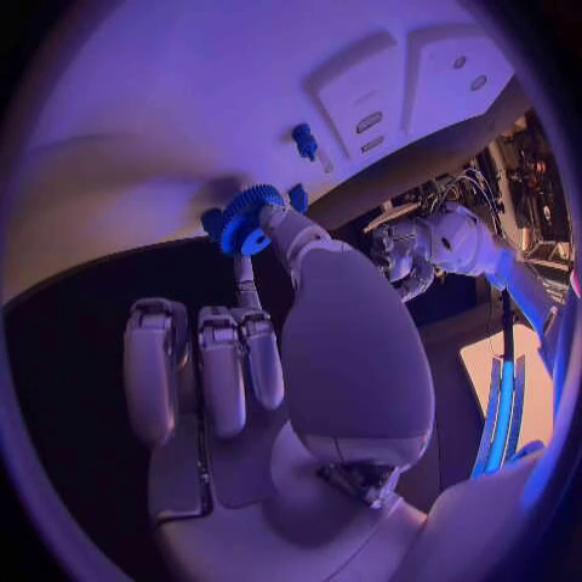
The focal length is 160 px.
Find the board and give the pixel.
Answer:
(146,109)

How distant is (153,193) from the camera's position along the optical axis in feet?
0.262

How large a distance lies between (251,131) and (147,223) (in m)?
0.099

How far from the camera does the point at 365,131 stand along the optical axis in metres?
0.104

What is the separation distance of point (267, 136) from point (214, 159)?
0.036 meters

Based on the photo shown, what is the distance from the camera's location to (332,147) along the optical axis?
0.125 meters

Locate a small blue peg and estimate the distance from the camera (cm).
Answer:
[303,142], 9.4 cm

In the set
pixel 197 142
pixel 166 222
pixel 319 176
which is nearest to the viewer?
pixel 197 142

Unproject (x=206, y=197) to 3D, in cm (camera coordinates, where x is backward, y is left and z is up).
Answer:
(-11.7, 6.5, 6.2)

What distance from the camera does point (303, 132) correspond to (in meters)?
0.092

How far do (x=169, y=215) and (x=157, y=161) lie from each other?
2.10 inches

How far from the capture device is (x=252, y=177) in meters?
0.125

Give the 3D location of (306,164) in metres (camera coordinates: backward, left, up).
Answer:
(-0.138, -0.019, 0.096)

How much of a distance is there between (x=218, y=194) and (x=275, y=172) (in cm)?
5.2

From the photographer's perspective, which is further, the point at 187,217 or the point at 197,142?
the point at 187,217

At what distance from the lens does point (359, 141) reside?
0.379 feet

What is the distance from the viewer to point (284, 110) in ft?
0.242

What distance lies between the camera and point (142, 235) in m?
0.108

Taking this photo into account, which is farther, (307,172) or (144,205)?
(307,172)
